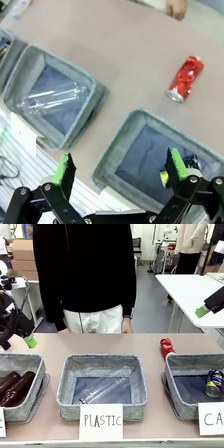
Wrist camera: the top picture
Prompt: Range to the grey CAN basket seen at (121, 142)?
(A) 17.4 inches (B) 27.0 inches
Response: (A)

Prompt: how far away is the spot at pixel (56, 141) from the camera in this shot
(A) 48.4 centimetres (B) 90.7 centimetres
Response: (A)

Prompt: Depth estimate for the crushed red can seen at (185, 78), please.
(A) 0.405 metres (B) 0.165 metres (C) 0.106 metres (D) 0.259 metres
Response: (A)

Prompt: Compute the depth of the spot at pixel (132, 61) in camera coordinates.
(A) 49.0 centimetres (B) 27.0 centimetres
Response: (A)

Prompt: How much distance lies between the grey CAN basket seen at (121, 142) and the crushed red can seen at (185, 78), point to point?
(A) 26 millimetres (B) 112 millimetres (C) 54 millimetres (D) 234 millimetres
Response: (D)

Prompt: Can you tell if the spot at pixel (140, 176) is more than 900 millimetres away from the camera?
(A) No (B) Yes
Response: (A)

